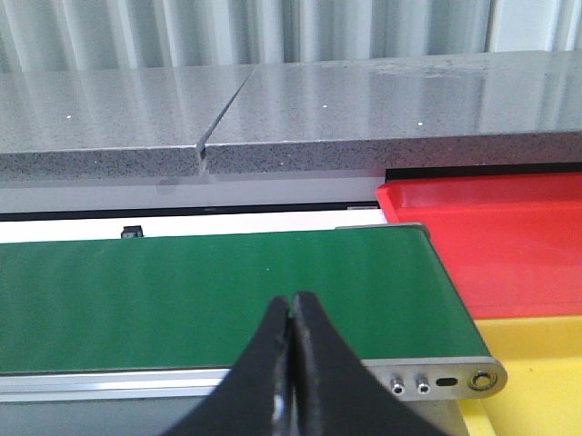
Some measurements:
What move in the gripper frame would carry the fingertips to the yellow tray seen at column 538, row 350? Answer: right: 18.0 cm, down: 14.4 cm and forward: 17.8 cm
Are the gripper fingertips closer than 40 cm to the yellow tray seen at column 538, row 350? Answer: yes
